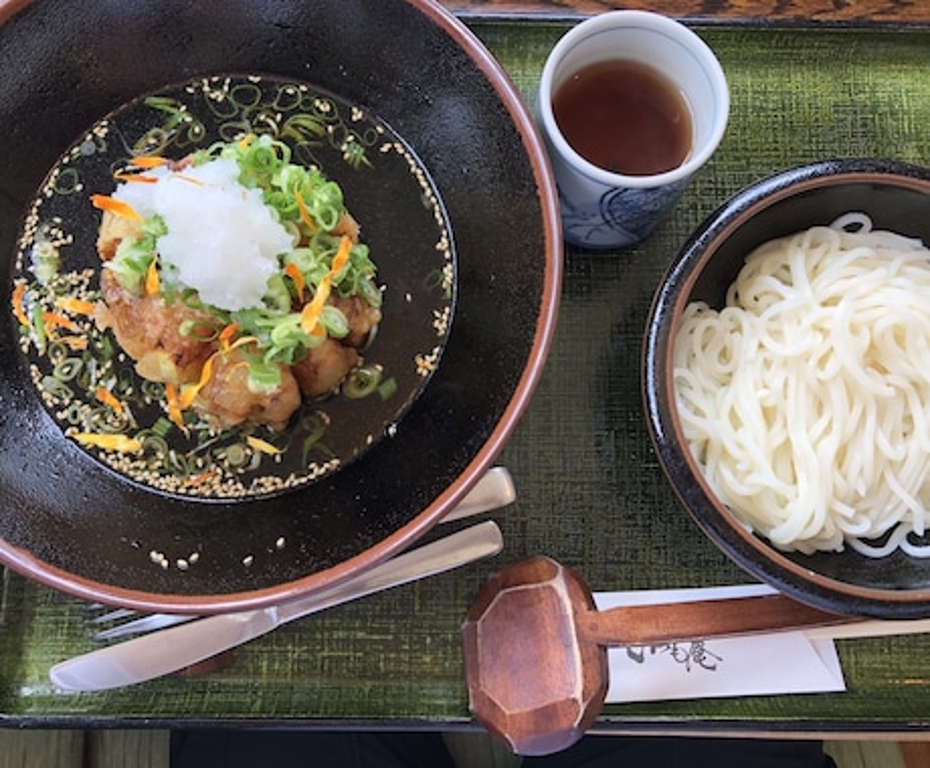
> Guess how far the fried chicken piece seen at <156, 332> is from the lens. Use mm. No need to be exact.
620 mm.
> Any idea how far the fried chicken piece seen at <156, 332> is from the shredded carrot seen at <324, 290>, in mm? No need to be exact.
73 mm.
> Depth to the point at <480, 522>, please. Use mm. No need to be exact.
647 mm.
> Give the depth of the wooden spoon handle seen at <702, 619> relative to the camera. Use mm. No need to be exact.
602 mm.
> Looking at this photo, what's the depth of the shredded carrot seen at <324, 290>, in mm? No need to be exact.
608 mm.
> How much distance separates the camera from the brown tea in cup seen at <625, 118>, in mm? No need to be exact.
658 mm.
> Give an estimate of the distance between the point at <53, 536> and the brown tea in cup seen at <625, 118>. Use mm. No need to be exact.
302 mm.
